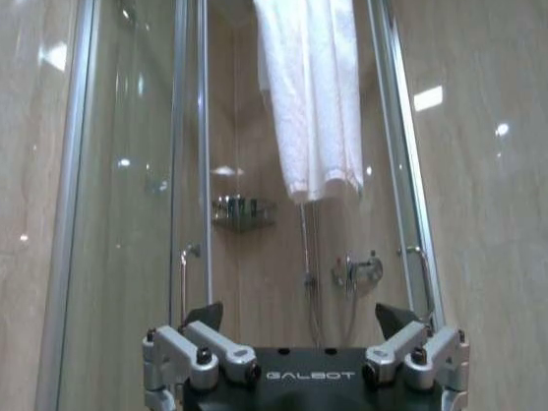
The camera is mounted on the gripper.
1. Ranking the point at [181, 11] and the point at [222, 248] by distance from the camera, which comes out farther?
The point at [222, 248].
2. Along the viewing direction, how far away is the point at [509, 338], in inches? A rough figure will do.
Approximately 39 inches.
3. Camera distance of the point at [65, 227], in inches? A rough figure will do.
Approximately 33 inches.
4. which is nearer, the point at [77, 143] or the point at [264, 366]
The point at [264, 366].
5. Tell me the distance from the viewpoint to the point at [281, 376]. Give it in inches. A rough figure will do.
Approximately 5 inches.
